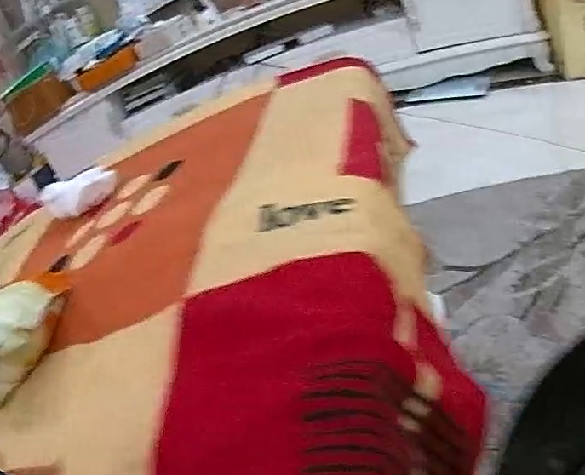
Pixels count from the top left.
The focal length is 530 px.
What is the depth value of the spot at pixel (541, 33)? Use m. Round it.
Roughly 1.54 m.
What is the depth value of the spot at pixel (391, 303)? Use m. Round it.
Roughly 0.25 m.
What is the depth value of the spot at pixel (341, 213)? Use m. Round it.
Roughly 0.29 m.
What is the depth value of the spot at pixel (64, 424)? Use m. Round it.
Roughly 0.25 m.
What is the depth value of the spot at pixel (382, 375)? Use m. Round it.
Roughly 0.20 m.
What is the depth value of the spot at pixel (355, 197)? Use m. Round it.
Roughly 0.30 m.
